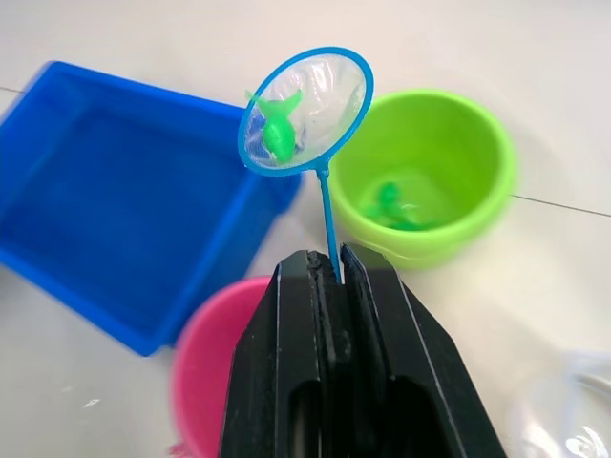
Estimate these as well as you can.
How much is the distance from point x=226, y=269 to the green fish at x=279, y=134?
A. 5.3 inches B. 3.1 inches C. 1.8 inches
A
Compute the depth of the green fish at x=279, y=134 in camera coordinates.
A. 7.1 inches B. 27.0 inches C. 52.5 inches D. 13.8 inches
A
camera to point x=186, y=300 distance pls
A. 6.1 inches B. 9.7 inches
B
